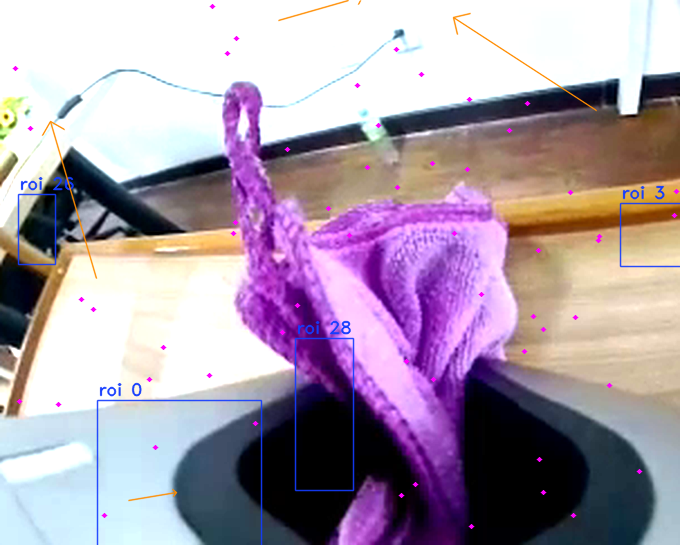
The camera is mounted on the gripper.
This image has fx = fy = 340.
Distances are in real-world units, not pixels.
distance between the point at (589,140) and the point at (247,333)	38 inches.
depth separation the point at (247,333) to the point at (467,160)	28 inches.
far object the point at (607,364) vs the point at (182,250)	The point at (182,250).
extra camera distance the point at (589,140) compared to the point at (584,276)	23 inches.
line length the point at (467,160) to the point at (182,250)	35 inches.
